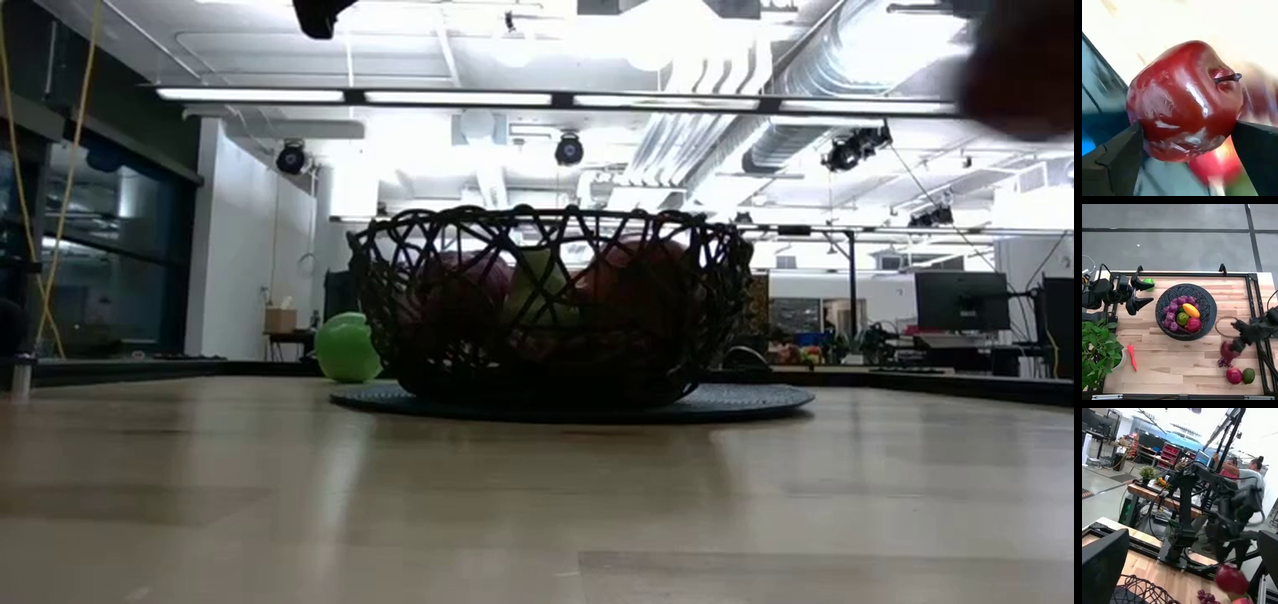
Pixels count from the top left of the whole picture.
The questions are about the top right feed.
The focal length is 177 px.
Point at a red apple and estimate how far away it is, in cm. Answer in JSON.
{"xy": [1184, 100], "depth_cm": 9.6}
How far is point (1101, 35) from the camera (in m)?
0.44
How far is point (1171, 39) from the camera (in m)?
0.32
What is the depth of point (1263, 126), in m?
0.09
